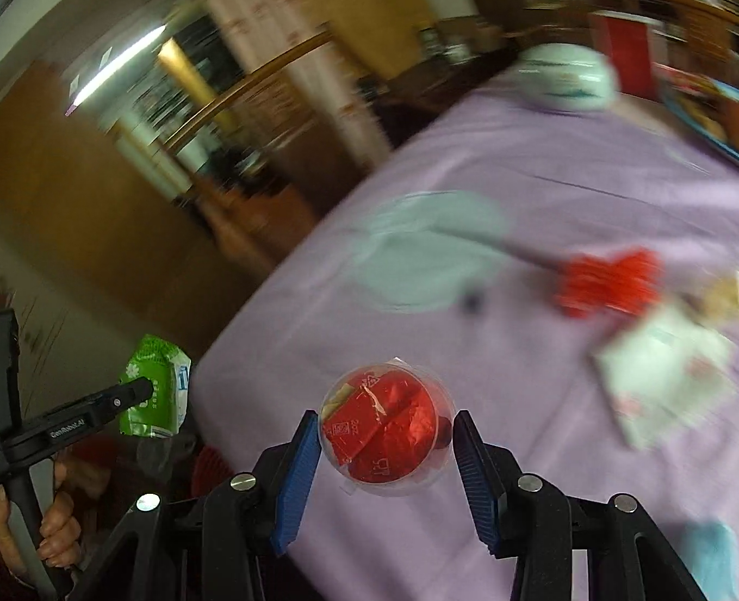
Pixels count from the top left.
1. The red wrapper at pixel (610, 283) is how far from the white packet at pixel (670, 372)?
0.075m
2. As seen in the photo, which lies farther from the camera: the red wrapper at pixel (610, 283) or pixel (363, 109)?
pixel (363, 109)
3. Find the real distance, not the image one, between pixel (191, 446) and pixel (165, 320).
0.641m
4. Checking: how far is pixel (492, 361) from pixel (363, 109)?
1.799m
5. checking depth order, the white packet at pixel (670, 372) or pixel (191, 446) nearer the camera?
the white packet at pixel (670, 372)
